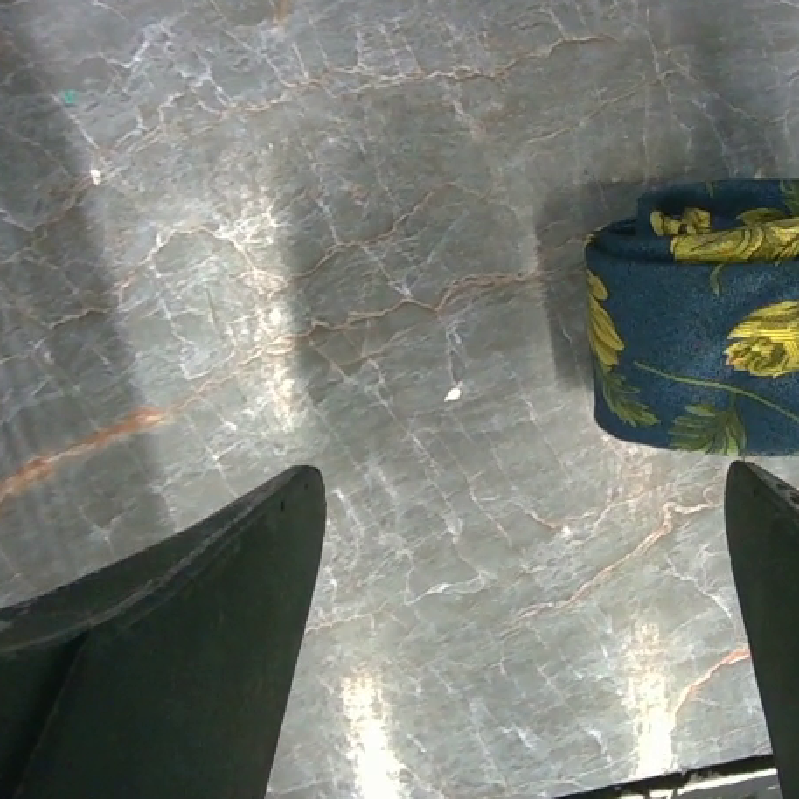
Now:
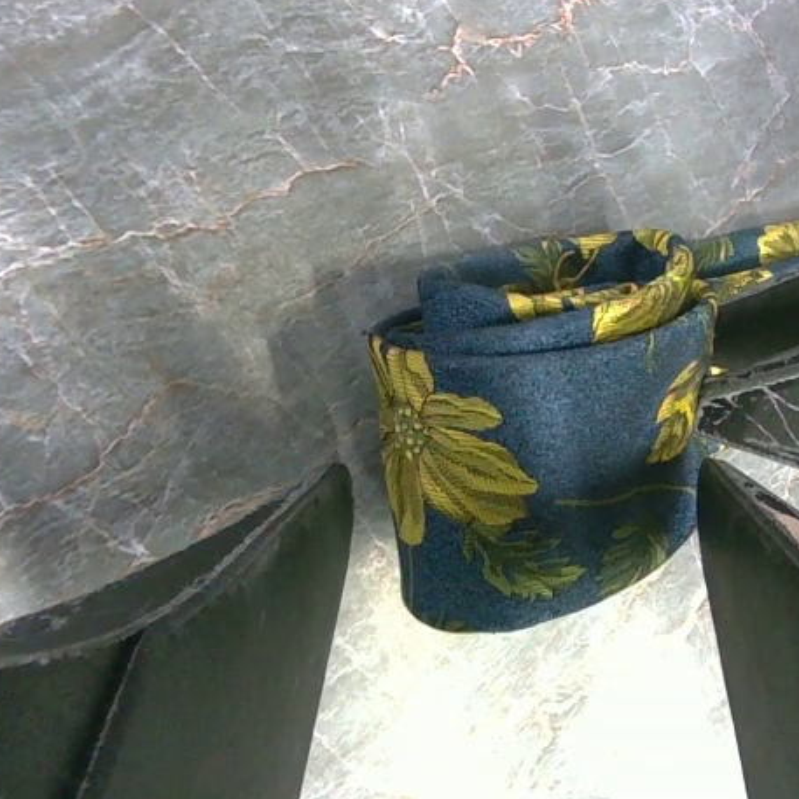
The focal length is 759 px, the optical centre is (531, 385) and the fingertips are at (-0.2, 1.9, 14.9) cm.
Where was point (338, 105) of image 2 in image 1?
out of view
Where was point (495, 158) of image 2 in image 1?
[724, 44]
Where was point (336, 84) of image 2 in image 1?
out of view
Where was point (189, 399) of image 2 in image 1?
[455, 197]
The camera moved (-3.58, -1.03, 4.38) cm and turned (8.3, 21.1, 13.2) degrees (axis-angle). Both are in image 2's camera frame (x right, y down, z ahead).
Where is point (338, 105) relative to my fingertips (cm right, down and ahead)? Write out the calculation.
Match in image 1: out of view, so can't triangulate
Estimated depth: about 14.9 cm
Right of the camera = (x - centre x) * depth / focal length = (338 - 531) * 14.9 / 759 = -3.8 cm
Down from the camera = (y - centre y) * depth / focal length = (105 - 385) * 14.9 / 759 = -5.5 cm
Offset = (right, down, depth) - fingertips = (-3.8, -5.5, 14.9) - (-0.2, 1.9, 14.9) = (-3.6, -7.4, 0.0) cm
Between the fingers? no
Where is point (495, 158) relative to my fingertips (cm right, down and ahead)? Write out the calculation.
Match in image 1: (724, 44)
Lens distortion: small
With the camera's turn undone = (724, 44) rotated by (-8.3, -21.1, -13.2) degrees = (374, 170)
Disparity in x = 374 - 495 = -121 px
Pixels from centre = 374 - 531 = -157 px
Depth = (focal length * move right - pixels from centre * move ahead) / disparity = (759 * (-3.58) - (-157) * 4.38) / (-121) = (-2717.22 - (-687.66)) / (-121) = -2029.56 / (-121) = 16.8 cm
Right of the camera = (x - centre x) * depth / focal length = (495 - 531) * 16.8 / 759 = -0.8 cm
Down from the camera = (y - centre y) * depth / focal length = (158 - 385) * 16.8 / 759 = -5.0 cm
Offset = (right, down, depth) - fingertips = (-0.8, -5.0, 16.8) - (-0.2, 1.9, 14.9) = (-0.6, -6.9, 1.9) cm
Between the fingers? no
